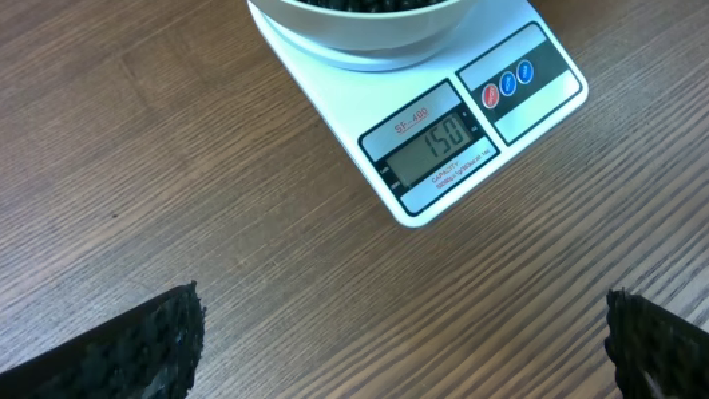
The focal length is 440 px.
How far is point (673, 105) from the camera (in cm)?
30.3
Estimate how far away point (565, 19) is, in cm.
30.8
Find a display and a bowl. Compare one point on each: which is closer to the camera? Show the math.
Display: pixel (444, 139), depth ≈ 25.4 cm
Bowl: pixel (349, 31), depth ≈ 18.1 cm
Depths: 18.1 < 25.4
Answer: bowl
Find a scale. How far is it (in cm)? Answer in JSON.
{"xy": [435, 106], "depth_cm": 25.6}
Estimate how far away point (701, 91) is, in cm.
30.9
